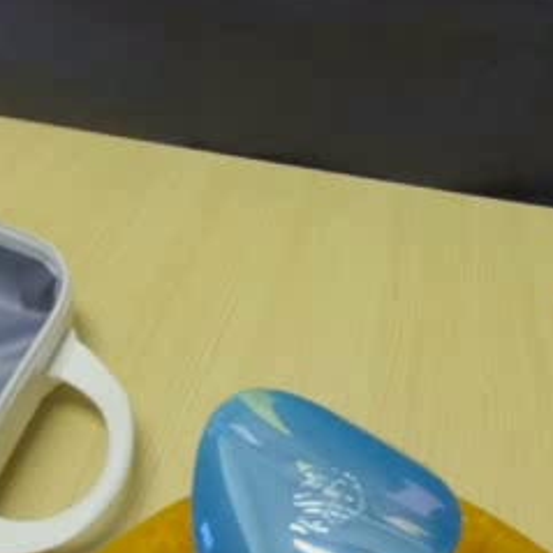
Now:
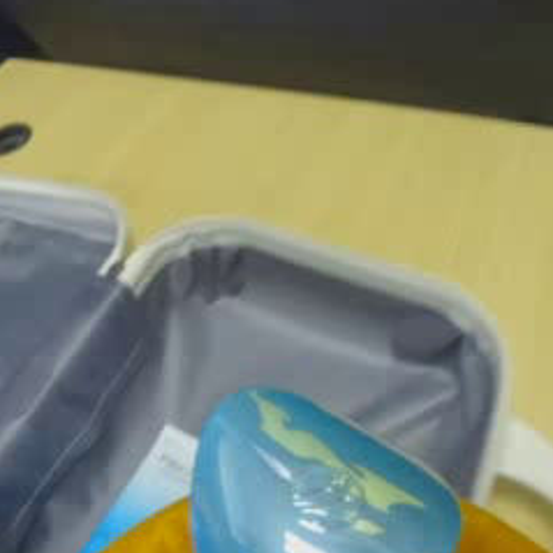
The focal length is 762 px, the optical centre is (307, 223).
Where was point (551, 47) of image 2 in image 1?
[214, 82]
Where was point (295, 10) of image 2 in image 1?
[17, 48]
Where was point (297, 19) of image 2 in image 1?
[19, 56]
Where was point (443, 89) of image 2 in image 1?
[131, 117]
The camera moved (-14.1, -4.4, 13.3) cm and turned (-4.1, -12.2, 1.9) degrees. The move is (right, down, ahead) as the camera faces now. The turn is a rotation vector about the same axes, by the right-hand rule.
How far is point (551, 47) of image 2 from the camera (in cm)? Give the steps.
In image 1: (214, 82)
Lens distortion: too large to triangulate
Depth ≈ 58.8 cm
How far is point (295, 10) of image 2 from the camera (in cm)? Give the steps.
In image 1: (17, 48)
Lens distortion: too large to triangulate
Depth ≈ 65.5 cm
